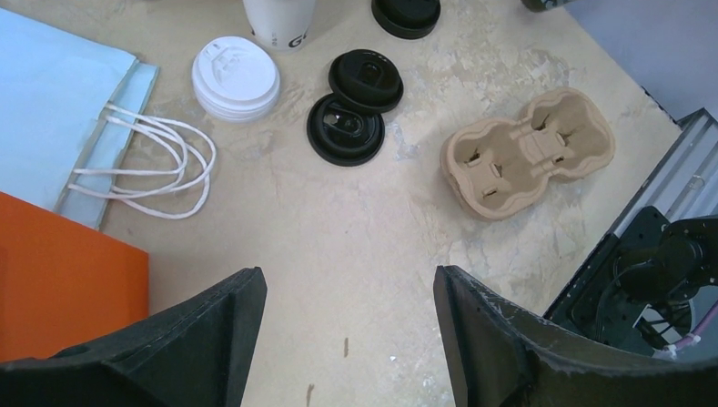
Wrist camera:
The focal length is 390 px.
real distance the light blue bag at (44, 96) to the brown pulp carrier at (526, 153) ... 488 millimeters
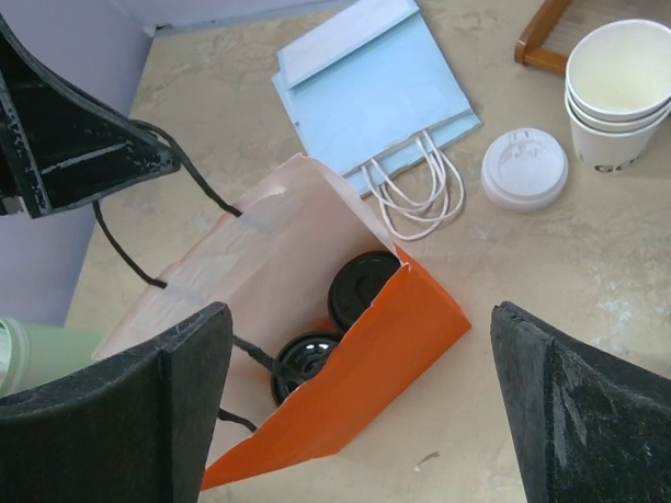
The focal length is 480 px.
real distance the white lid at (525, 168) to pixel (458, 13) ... 263 millimeters
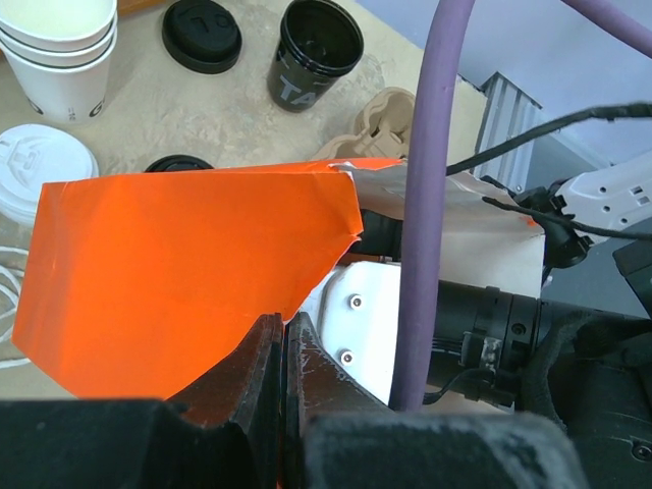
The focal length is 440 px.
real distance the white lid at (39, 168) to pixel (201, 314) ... 289 millimeters
